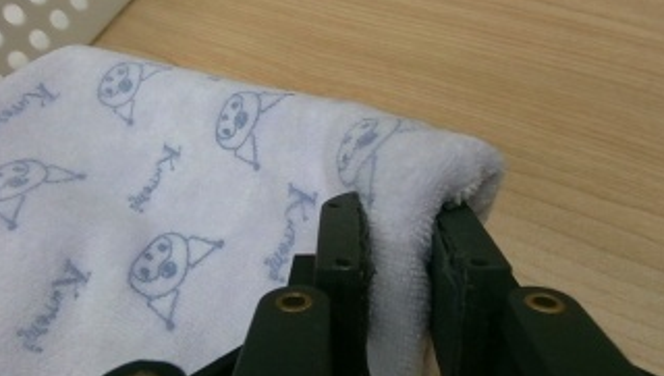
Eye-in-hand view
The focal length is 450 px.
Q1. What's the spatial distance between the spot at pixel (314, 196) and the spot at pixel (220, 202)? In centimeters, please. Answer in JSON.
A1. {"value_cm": 3}

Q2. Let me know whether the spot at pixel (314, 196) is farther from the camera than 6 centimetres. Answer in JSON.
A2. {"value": true}

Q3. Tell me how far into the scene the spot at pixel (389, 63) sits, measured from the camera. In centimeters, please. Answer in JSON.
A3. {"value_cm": 20}

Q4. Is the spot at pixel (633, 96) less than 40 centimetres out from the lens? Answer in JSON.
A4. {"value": true}

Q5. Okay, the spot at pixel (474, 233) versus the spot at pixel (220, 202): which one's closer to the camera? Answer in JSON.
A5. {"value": "spot at pixel (474, 233)"}

